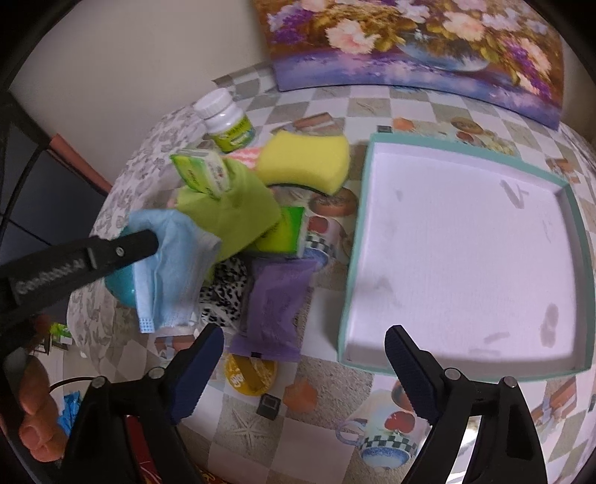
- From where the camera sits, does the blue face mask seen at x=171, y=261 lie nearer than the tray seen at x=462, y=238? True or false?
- true
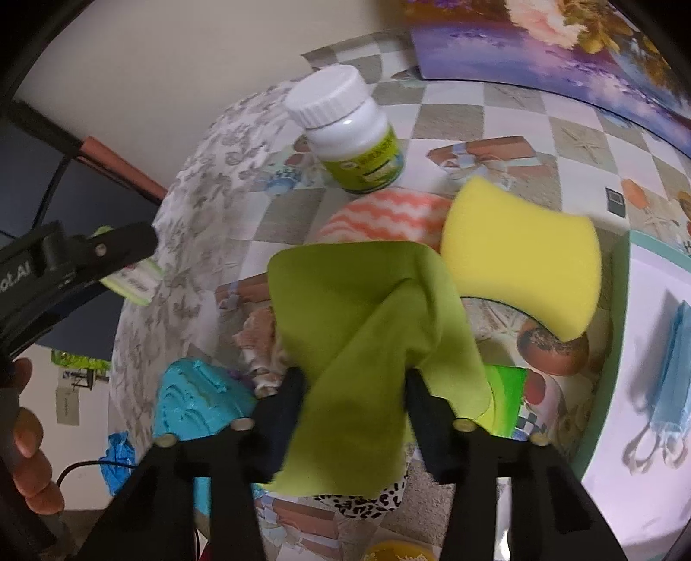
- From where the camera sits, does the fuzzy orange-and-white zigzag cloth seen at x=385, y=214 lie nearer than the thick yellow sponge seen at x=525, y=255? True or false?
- false
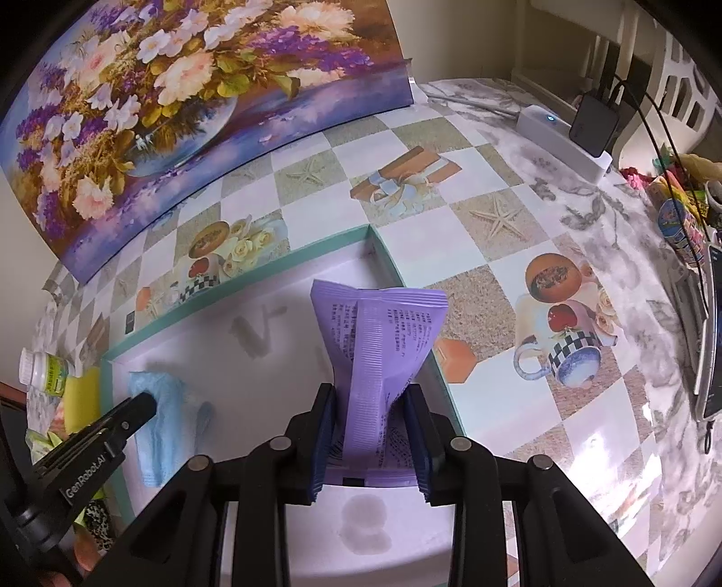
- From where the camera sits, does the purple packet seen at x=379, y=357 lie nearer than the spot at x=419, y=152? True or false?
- true
